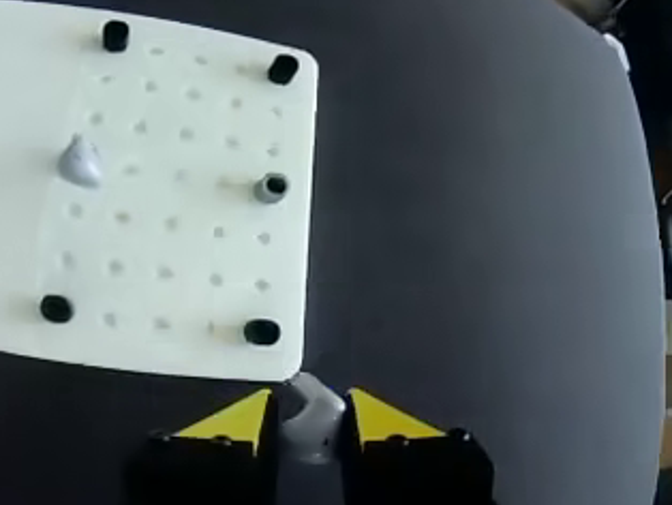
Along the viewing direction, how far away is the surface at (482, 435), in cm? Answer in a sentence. The surface at (482, 435) is at a depth of 22.9 centimeters.
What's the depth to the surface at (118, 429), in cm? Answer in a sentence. Along the camera's viewing axis, the surface at (118, 429) is 15.4 centimeters out.
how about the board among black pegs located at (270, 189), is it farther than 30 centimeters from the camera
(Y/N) N.
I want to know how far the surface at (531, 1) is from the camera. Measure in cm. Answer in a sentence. The distance between the lens and the surface at (531, 1) is 34.4 centimeters.
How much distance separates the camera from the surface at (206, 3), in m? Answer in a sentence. Measured from the camera, the surface at (206, 3) is 0.202 meters away.
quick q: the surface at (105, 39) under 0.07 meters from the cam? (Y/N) N.
